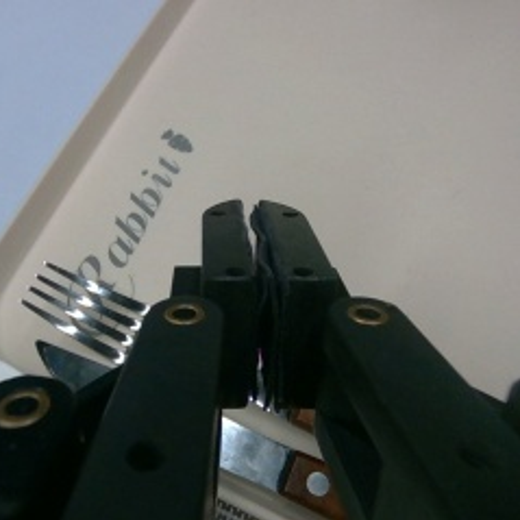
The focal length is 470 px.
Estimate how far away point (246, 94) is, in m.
0.225
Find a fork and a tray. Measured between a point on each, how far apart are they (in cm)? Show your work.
Fork: at (101, 320), depth ≈ 18.3 cm
Tray: at (462, 140), depth ≈ 18.1 cm
Offset across the image ≈ 15.6 cm
Depth offset = 18.3 - 18.1 = 0.2 cm
Total distance = sqrt(offset across the image^2 + depth offset^2) = sqrt(15.6^2 + 0.2^2) = 15.6 cm
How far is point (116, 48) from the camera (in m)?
0.277
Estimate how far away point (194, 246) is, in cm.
18.9
